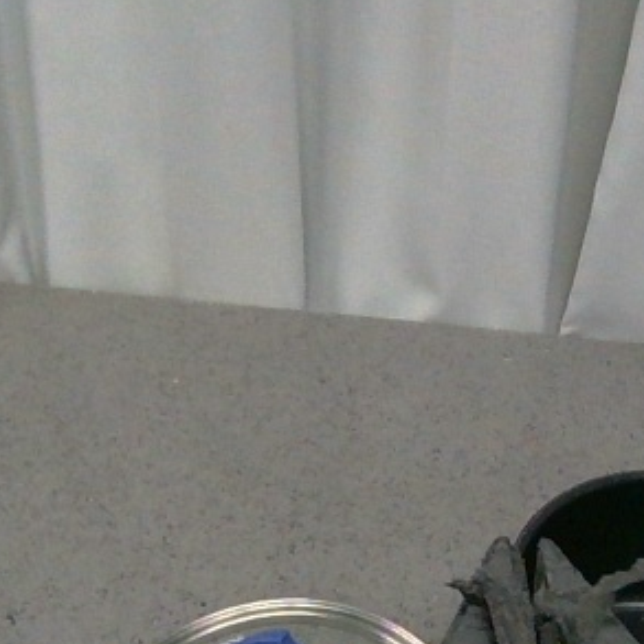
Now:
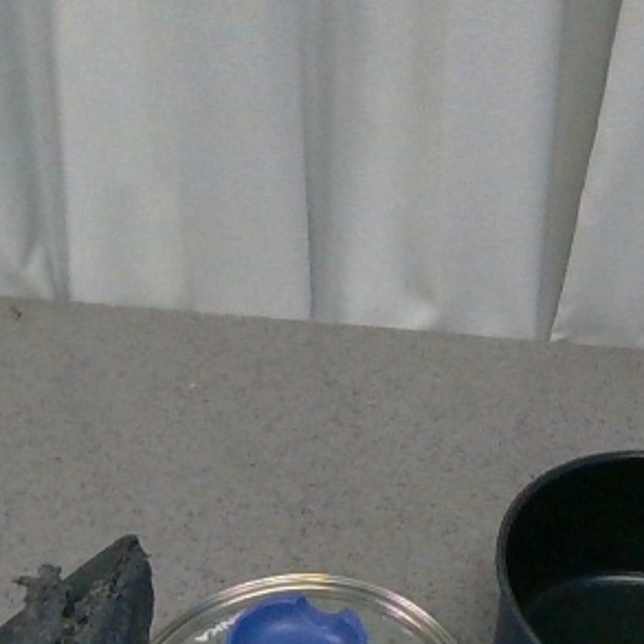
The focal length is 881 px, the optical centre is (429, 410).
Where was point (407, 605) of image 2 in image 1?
[404, 635]
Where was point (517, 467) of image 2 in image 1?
[524, 476]
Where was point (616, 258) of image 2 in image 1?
[632, 249]
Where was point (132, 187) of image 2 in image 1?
[114, 166]
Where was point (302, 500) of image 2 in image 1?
[291, 511]
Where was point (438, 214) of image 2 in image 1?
[442, 199]
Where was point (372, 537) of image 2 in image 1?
[367, 554]
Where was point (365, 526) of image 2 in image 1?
[360, 542]
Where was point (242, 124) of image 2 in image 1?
[231, 99]
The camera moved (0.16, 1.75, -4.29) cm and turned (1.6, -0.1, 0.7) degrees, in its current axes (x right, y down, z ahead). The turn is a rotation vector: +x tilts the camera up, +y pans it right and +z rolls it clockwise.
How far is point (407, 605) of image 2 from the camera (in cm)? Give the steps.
Match in image 1: (404, 635)
Lens distortion: small
With the camera's turn undone = (404, 635) rotated by (-1.6, 0.1, -0.7) degrees = (408, 662)
Disparity in y = 662 - 605 = 57 px
Pixels from centre = 662 - 410 = 252 px
Depth = (focal length * move down - pixels from centre * move ahead) / disparity = (881 * 1.75 - 252 * (-4.29)) / 57 = (1541.75 - (-1081.08)) / 57 = 2622.83 / 57 = 46.0 cm
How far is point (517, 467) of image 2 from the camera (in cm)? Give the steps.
Match in image 1: (524, 476)
Lens distortion: small
With the camera's turn undone = (524, 476) rotated by (-1.6, 0.1, -0.7) degrees = (527, 500)
Disparity in y = 500 - 467 = 33 px
Pixels from centre = 500 - 410 = 90 px
Depth = (focal length * move down - pixels from centre * move ahead) / disparity = (881 * 1.75 - 90 * (-4.29)) / 33 = (1541.75 - (-386.1)) / 33 = 1927.85 / 33 = 58.4 cm
